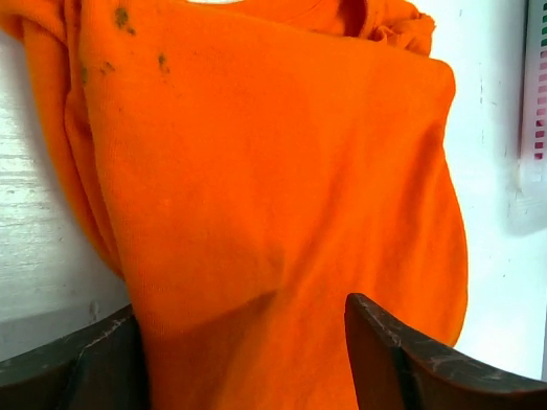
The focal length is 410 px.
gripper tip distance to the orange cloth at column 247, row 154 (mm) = 52
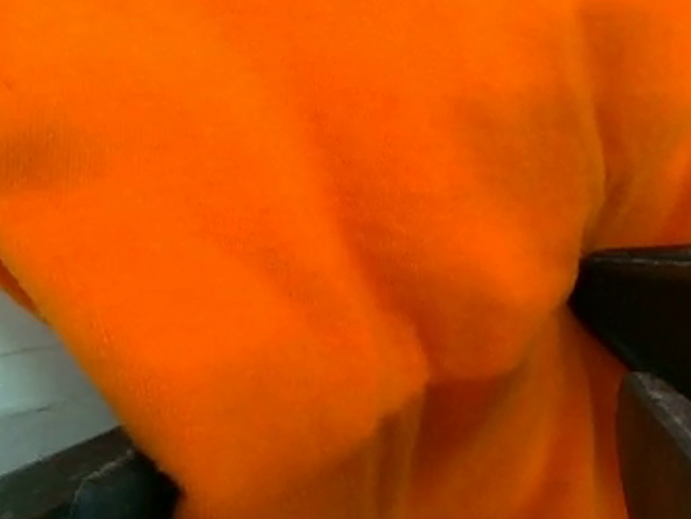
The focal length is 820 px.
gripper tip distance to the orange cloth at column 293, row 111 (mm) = 54
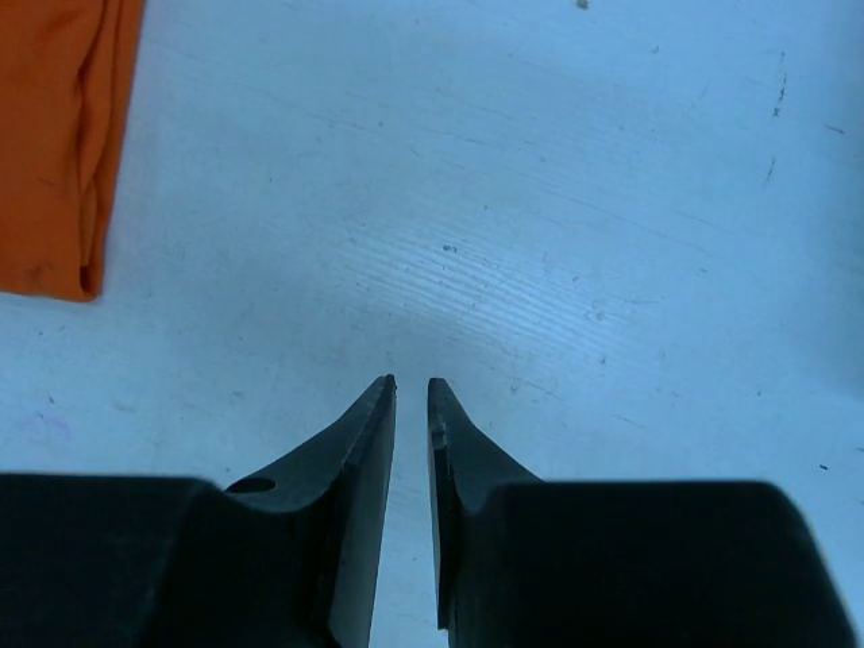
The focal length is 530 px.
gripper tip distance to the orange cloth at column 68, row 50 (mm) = 253
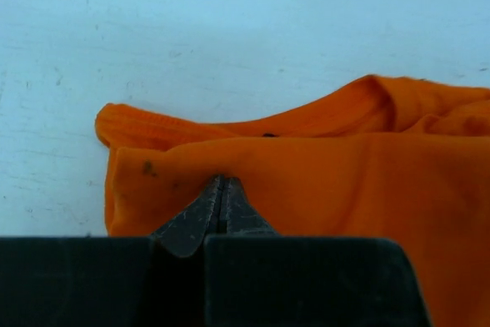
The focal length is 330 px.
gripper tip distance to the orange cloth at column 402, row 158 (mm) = 92
